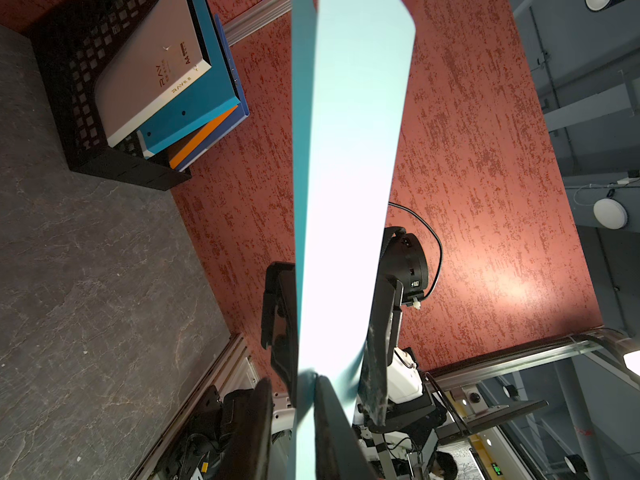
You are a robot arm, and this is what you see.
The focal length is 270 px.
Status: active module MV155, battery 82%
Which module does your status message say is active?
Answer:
The active module is MV155.
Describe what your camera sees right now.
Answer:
A pale blue, folder-like object stands upright close to the camera in front of a reddish patterned surface, with a black crate of books and binders on a grey marbled surface at the upper left and ceiling lights on the right.
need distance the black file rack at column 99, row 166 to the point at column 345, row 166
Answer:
589 mm.
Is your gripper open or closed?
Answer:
It looks closed on the pale blue, folder-like object.
